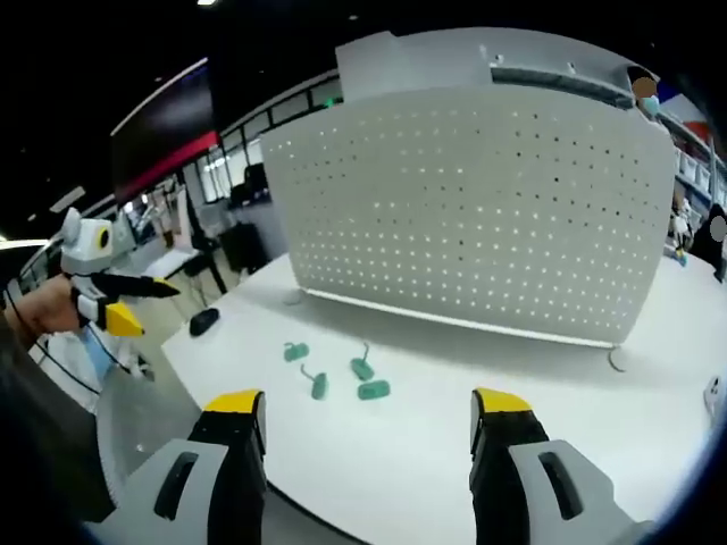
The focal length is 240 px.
Q: Where along the depth axis is the white table located at (454, 454), counting from the camera (centimeters)?
A: 21.1 cm.
Q: What depth does the camera see the white perforated mounting plate located at (489, 216) at (centimeters)?
A: 28.2 cm.
Q: Which object, pixel (314, 308) or pixel (286, 157), has more distance to the camera?
A: Pixel (314, 308).
Q: Where along the depth axis is pixel (360, 198), counting from the camera (centimeters)?
A: 36.3 cm.
Q: Which is closer to the camera if you compare pixel (504, 206) and pixel (232, 242)?
A: Pixel (504, 206).
Q: Looking at this photo, what's the depth of pixel (520, 207) (centimeters)?
A: 25.3 cm.
